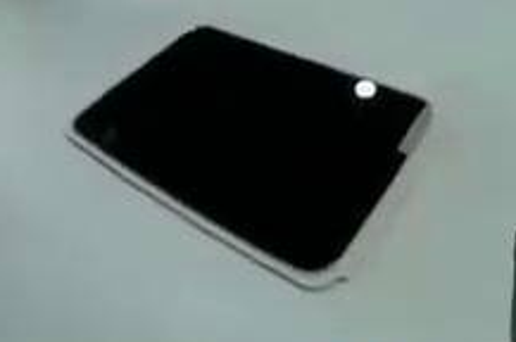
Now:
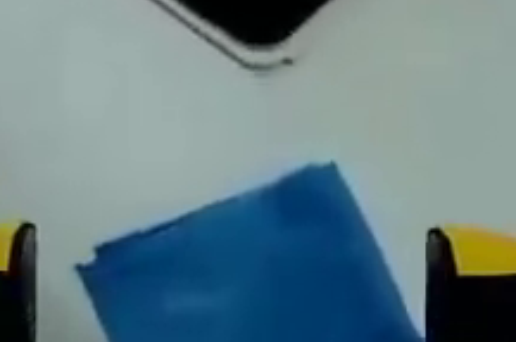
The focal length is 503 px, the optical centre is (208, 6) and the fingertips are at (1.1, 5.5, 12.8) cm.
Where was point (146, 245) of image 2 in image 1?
out of view
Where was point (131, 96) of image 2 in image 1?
[208, 327]
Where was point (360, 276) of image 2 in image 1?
out of view
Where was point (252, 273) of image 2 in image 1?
out of view
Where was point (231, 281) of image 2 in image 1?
out of view
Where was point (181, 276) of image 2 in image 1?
out of view
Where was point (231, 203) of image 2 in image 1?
out of view
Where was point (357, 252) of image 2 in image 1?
out of view
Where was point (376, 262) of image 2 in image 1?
out of view
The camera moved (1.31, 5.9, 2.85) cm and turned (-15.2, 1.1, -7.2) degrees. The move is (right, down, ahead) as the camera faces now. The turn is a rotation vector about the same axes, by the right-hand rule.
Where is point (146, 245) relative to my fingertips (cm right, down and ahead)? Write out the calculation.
In image 1: out of view, so can't triangulate
Estimated depth ≈ 16.2 cm
Right of the camera ≈ -2.2 cm
Down from the camera ≈ 8.4 cm
Offset = (right, down, depth) - fingertips = (-2.2, 8.4, 16.2) - (1.1, 5.5, 12.8) = (-3.3, 2.9, 3.4) cm
Between the fingers? no
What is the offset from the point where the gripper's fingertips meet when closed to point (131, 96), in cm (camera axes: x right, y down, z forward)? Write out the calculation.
In image 1: (208, 327)
Lens distortion: too large to triangulate
Estimated depth ≈ 22.4 cm
Right of the camera = (x - centre x) · depth / focal length = (131 - 208) · 22.4 / 503 = -3.4 cm
Down from the camera = (y - centre y) · depth / focal length = (96 - 6) · 22.4 / 503 = 4.0 cm
Offset = (right, down, depth) - fingertips = (-3.4, 4.0, 22.4) - (1.1, 5.5, 12.8) = (-4.5, -1.5, 9.6) cm
Between the fingers? no
